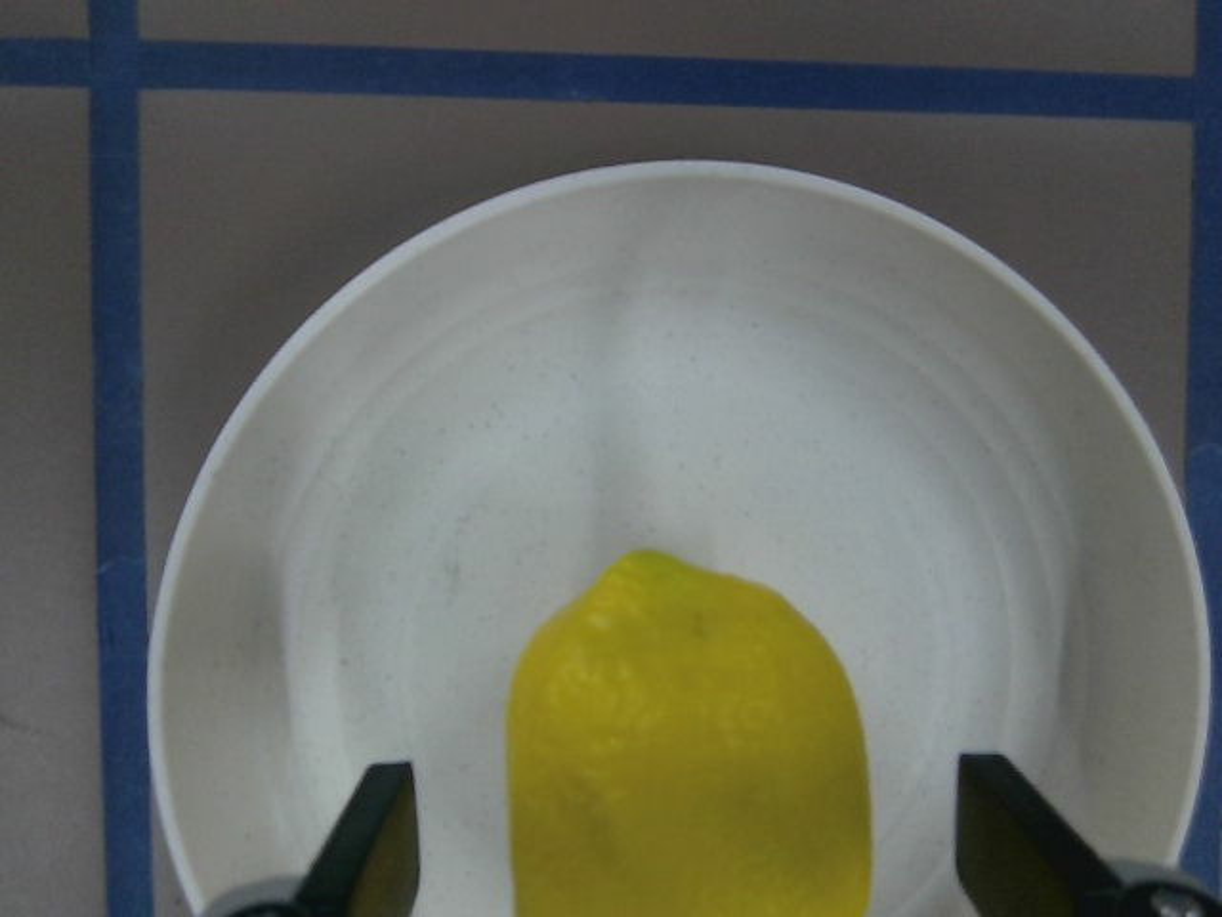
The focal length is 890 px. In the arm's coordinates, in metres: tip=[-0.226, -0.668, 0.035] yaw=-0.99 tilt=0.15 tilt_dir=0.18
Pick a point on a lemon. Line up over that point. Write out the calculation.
Lemon: at (690, 782)
Going straight down, the gripper lands at: (680, 778)
Error right in the picture ~ -0.003 m
Error up in the picture ~ 0.010 m
Picture right, in the arm's axes = (cos(yaw), sin(yaw)) = (cos(-0.99), sin(-0.99)) = (0.549, -0.836)
Picture up, in the arm's axes = (-sin(yaw), cos(yaw)) = (0.836, 0.549)
Move = error right * picture right + error up * picture up = -0.003 * (0.549, -0.836) + 0.010 * (0.836, 0.549) = (0.007, 0.008) m
Target = tip + move = (-0.226, -0.668) + (0.007, 0.008) = (-0.219, -0.660) m
Distance to move = sqrt(0.007**2 + 0.008**2) = 0.011 m
Already lined up (within 0.02 m)? 0.011 < 0.02, so yes
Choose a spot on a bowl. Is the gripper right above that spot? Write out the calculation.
Bowl: at (749, 371)
Going straight down, the gripper lands at: (680, 778)
Error right in the picture ~ 0.019 m
Error up in the picture ~ 0.076 m
Picture right, in the arm's axes = (cos(yaw), sin(yaw)) = (cos(-0.99), sin(-0.99)) = (0.549, -0.836)
Picture up, in the arm's axes = (-sin(yaw), cos(yaw)) = (0.836, 0.549)
Move = error right * picture right + error up * picture up = 0.019 * (0.549, -0.836) + 0.076 * (0.836, 0.549) = (0.074, 0.026) m
Target = tip + move = (-0.226, -0.668) + (0.074, 0.026) = (-0.152, -0.642) m
Distance to move = sqrt(0.074**2 + 0.026**2) = 0.078 m
Lined up (within 0.02 m)? 0.078 >= 0.02, so no
